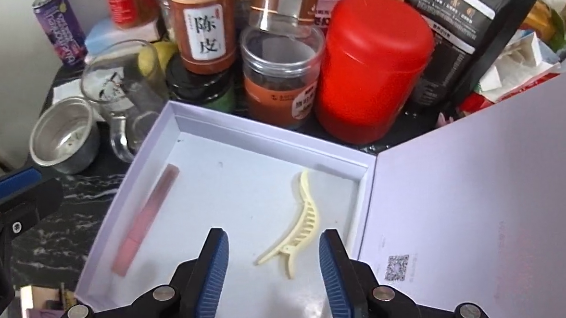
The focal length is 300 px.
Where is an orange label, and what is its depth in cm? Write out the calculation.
Location: (283, 109)
Endpoints: (248, 100), (312, 104)
Size in pixels = √((312 - 248)² + (104 - 100)²) = 64 px
Real size ≈ 7.2 cm
Distance = focal length × real size / size in pixels = 300 × 7.2 / 64 = 33.8 cm
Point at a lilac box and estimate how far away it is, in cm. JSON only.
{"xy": [516, 217], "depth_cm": 12.1}
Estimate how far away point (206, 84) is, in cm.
28.7
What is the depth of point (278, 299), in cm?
25.7
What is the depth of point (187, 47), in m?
0.256
